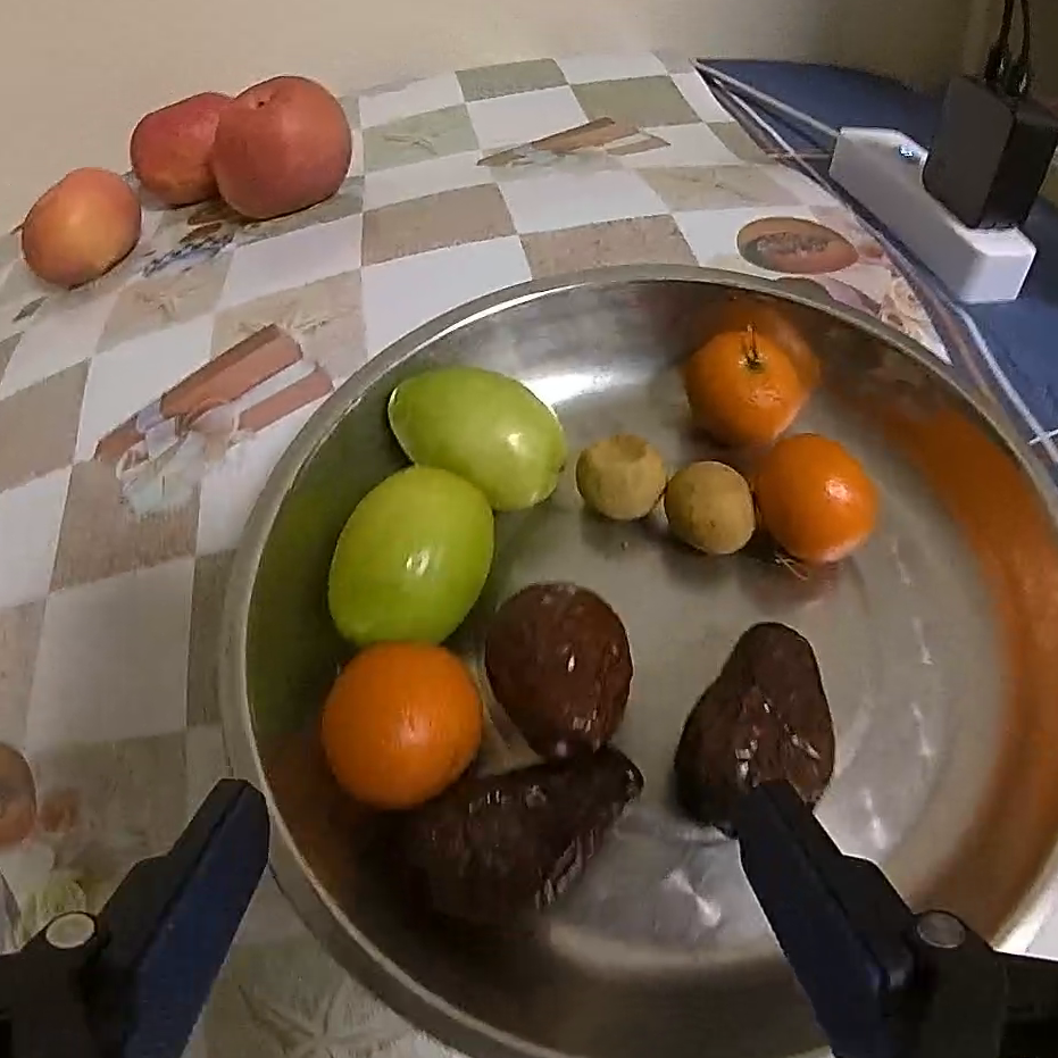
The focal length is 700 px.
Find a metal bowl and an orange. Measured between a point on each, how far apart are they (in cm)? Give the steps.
Metal bowl: pixel (959, 639), depth ≈ 17.2 cm
Orange: pixel (403, 711), depth ≈ 15.1 cm
Gap in the image plane ≈ 15.6 cm
Depth gap = 17.2 - 15.1 = 2.1 cm
Straight-line distance = √(gap in the image plane² + depth gap²) = √(15.6² + 2.1²) = 15.7 cm
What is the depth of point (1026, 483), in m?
0.161
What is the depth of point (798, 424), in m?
0.211
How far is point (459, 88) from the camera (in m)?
0.362
